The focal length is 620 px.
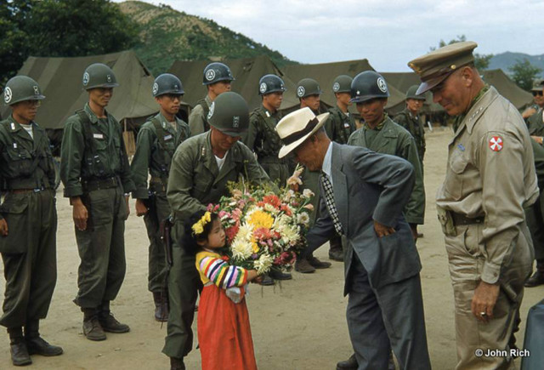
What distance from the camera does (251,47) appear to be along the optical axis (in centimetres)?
7219

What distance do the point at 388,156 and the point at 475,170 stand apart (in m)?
0.62

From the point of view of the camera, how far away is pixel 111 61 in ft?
91.9

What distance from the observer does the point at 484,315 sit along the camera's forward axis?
367 centimetres

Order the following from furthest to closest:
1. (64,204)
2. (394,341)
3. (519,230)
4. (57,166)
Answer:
1. (64,204)
2. (57,166)
3. (394,341)
4. (519,230)

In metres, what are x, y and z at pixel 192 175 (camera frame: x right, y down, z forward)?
(-0.66, -0.08, 5.12)

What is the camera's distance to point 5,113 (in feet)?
86.1

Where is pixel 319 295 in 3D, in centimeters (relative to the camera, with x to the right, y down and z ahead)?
(58, 135, 757)

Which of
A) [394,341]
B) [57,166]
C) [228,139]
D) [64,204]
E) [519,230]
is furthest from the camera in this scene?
[64,204]

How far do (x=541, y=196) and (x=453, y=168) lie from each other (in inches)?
183

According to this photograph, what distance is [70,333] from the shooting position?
650 centimetres

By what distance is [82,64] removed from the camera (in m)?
28.1

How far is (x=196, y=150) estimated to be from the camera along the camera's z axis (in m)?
5.12

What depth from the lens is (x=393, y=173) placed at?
4.06 m

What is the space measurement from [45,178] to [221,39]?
67.1m

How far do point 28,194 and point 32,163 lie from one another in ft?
0.97

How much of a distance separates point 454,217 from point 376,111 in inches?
90.0

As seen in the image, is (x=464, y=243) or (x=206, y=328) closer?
(x=464, y=243)

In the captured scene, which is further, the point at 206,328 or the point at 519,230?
the point at 206,328

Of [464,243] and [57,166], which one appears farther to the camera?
[57,166]

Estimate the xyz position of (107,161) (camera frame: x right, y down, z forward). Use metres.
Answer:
(-1.71, -0.25, 6.45)

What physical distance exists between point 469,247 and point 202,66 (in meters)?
29.4

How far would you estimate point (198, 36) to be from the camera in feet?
224
